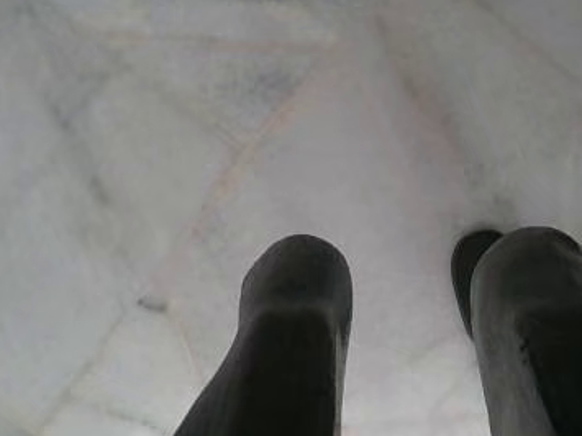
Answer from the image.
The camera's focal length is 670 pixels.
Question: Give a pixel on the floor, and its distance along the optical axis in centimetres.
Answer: <82, 95>, 66.6 cm

